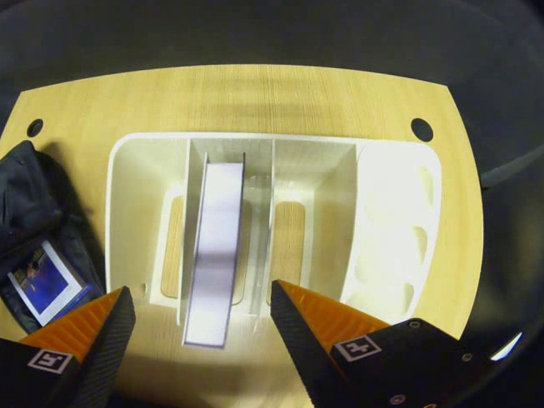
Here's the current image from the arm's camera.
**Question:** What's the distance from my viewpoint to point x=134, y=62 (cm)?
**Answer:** Estimated at 39.9 cm.

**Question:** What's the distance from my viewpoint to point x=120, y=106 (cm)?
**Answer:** Estimated at 42.8 cm.

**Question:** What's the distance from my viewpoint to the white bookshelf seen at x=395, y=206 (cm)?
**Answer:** Estimated at 24.3 cm.

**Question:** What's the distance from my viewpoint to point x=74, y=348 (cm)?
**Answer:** Estimated at 6.8 cm.

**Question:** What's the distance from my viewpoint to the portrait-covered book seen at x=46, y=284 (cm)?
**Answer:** Estimated at 31.7 cm.

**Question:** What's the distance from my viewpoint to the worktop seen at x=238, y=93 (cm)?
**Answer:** Estimated at 44.3 cm.

